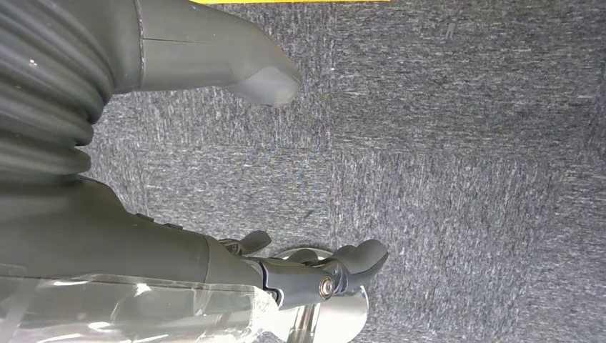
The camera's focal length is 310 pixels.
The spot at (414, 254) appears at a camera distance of 77.6 centimeters.
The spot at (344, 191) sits 74.7 centimeters from the camera.
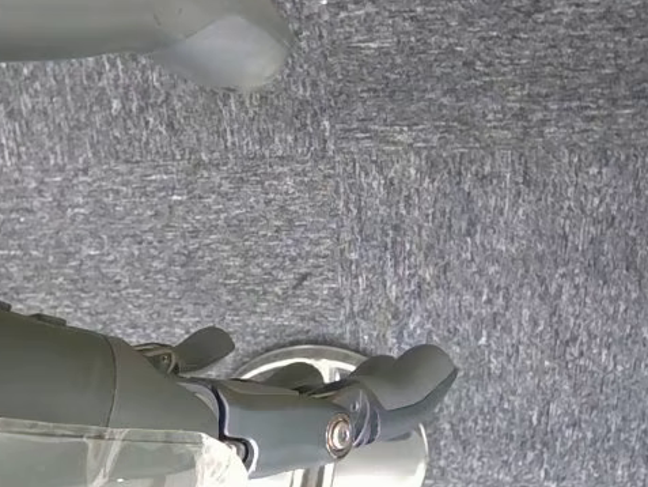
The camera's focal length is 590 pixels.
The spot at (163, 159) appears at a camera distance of 73.7 centimeters.
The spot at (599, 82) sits 66.4 centimeters from the camera.
